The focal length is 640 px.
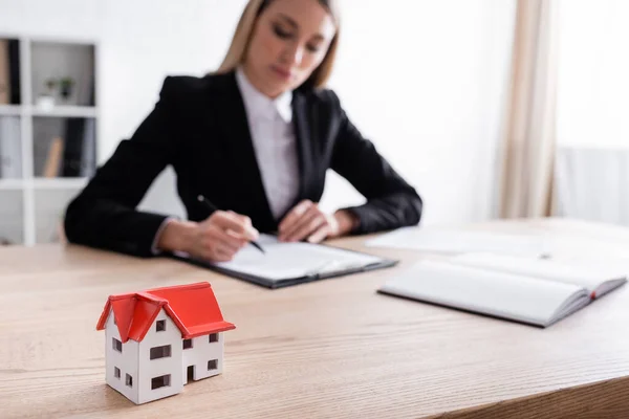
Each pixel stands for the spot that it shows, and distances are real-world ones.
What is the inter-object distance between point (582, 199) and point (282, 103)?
1.83m

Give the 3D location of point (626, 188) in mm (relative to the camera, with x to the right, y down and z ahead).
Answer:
(1331, -92, 2748)

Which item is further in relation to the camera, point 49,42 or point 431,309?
point 49,42

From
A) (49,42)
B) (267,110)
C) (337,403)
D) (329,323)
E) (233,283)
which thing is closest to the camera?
(337,403)

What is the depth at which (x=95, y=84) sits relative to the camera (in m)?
3.07

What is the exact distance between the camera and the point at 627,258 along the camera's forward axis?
125cm

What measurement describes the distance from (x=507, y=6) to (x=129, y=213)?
3.02 meters

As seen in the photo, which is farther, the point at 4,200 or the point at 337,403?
the point at 4,200

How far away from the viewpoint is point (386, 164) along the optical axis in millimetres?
1799

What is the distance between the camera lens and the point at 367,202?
162 cm

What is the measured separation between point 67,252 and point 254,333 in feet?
1.91

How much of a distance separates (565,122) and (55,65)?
2505 millimetres

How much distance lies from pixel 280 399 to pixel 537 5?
3.20m

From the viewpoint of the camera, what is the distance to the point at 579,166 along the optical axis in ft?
9.86

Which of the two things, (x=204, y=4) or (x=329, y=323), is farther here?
(x=204, y=4)

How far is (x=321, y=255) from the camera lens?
117cm

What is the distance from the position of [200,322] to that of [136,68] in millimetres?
2983

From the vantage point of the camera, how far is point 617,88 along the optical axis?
9.11 feet

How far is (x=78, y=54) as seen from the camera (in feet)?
10.6

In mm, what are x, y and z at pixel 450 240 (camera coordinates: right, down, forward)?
(292, 67, 1386)

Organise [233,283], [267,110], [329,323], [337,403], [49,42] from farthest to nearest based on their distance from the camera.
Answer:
1. [49,42]
2. [267,110]
3. [233,283]
4. [329,323]
5. [337,403]

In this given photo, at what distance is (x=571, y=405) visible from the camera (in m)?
0.60

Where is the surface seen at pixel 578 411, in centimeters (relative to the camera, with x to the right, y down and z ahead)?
(25, 19, 61)
